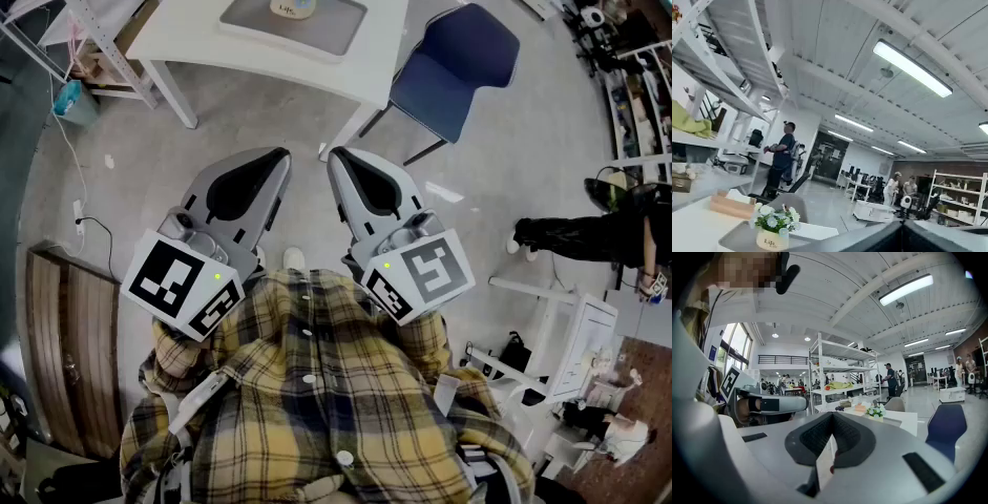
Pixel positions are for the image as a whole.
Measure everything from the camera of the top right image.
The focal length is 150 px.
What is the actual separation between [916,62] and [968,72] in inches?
31.87

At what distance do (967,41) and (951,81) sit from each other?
2.540 ft

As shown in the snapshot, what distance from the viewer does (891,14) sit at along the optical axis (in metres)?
1.413

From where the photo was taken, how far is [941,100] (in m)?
2.361

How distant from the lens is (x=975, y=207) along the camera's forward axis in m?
2.283

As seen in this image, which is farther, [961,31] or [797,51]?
[797,51]

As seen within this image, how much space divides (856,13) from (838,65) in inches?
50.72

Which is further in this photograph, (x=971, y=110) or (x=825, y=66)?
(x=825, y=66)

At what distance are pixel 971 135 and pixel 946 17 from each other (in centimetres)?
327.2

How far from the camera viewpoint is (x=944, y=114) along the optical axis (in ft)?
8.817

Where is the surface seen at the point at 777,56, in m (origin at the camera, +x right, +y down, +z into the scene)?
(-0.965, -1.183, 2.768)

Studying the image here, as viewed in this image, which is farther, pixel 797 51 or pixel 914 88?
pixel 797 51

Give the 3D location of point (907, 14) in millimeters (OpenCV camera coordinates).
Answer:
(735, -1309, 1405)

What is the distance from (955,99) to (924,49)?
1.343m

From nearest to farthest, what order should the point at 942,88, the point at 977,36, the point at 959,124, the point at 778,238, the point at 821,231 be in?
the point at 778,238 < the point at 821,231 < the point at 977,36 < the point at 942,88 < the point at 959,124

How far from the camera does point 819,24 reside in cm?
227.7

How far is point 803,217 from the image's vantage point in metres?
1.279

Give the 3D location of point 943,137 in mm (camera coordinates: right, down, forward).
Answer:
(3064, 242, 3404)

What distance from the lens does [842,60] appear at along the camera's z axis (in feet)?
9.342

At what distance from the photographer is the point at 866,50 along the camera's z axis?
90.87 inches

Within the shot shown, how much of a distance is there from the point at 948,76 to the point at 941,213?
4068mm

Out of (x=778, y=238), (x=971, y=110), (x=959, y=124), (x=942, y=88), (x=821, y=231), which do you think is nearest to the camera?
(x=778, y=238)

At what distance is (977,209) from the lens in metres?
2.161
